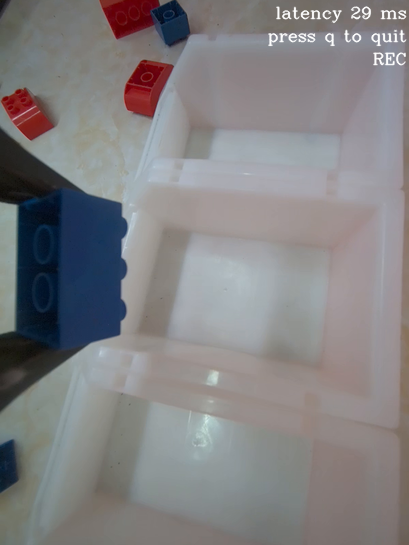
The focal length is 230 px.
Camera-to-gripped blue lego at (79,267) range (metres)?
About 0.066 meters.
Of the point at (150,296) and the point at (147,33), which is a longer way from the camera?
The point at (147,33).
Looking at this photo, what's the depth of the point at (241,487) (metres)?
Maybe 0.169 meters.
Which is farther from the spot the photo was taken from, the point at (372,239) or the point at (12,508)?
Probably the point at (12,508).
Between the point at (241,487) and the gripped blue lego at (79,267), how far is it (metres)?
About 0.196 meters.
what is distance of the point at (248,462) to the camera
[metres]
0.171 meters, roughly.
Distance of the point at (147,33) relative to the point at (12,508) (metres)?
They're about 0.517 meters apart.
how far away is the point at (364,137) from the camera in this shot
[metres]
That's 0.156 meters.
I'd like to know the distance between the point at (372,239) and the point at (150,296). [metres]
About 0.163 meters.
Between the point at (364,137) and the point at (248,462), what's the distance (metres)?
Looks like 0.249 meters.
